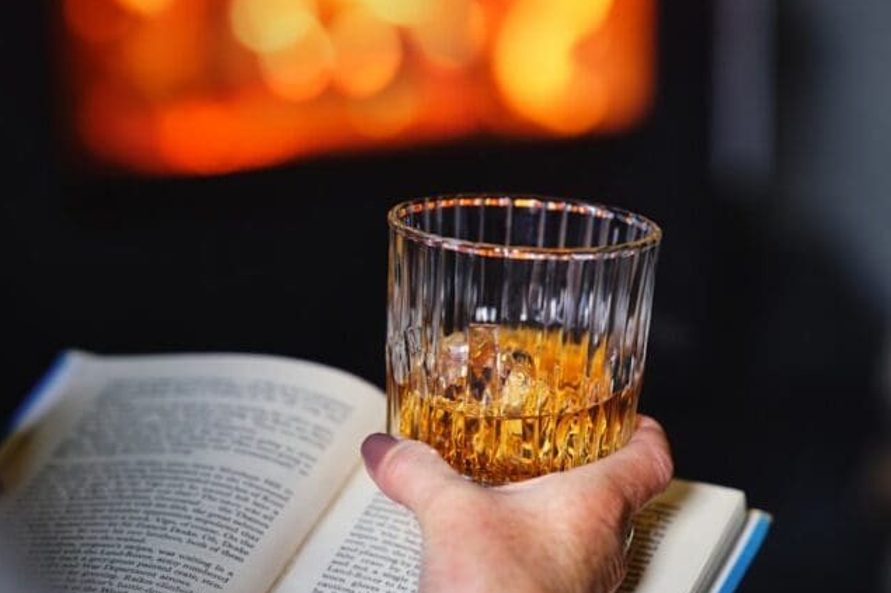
The z-distance from the camera to the open book is 27.9 inches.
The z-distance from the camera to the ribbed drinking glass at (517, 331) is 29.0 inches.
The z-distance from the camera to point (110, 425) is 30.8 inches.
The z-distance from the camera to point (219, 405) is 30.7 inches.
The z-distance from the camera to point (407, 255) is 28.5 inches.
